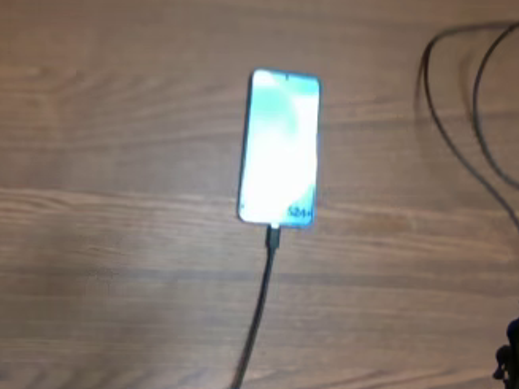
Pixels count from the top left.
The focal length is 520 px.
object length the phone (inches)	6.3
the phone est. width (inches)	3.0
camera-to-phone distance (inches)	20.6
